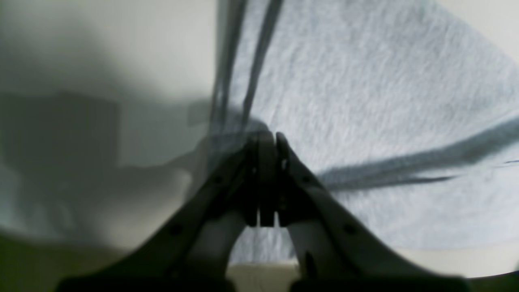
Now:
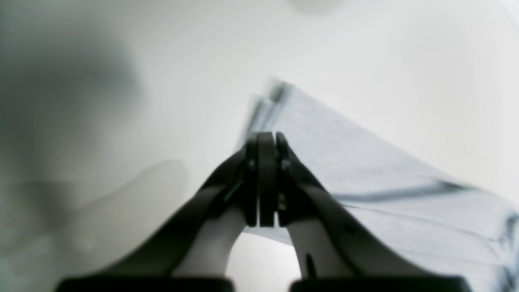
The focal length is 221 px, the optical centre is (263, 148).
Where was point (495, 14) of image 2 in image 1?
out of view
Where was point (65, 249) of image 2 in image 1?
out of view
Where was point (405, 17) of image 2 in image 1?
out of view
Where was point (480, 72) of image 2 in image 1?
out of view
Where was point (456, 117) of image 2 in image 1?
out of view
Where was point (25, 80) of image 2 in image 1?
out of view
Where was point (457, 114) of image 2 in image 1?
out of view
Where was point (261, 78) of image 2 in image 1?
out of view
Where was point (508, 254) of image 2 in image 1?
out of view
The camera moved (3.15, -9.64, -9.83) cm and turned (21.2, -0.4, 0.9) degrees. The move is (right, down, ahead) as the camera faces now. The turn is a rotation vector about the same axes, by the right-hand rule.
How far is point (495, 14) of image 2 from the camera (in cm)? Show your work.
Same point in image 1: out of view, so can't triangulate
Depth ≈ 30.9 cm
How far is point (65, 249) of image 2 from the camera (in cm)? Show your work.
Same point in image 1: out of view, so can't triangulate
Depth ≈ 18.6 cm
